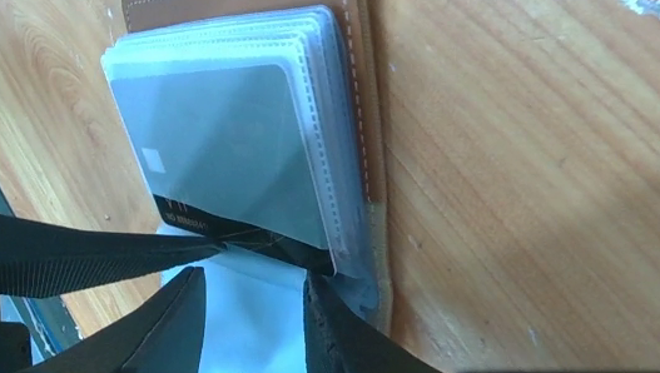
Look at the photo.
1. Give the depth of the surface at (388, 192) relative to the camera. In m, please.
About 0.132 meters.
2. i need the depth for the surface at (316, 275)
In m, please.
0.133 meters.
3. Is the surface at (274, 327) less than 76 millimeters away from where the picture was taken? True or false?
False
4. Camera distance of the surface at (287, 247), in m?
Maybe 0.142 meters.
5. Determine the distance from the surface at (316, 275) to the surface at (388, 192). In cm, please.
I get 2.7 centimeters.
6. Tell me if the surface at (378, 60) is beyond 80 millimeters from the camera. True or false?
True
